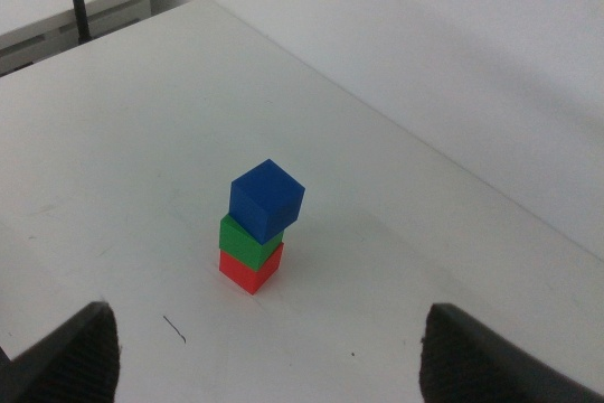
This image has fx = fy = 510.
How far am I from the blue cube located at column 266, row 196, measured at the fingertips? around 13.4 inches
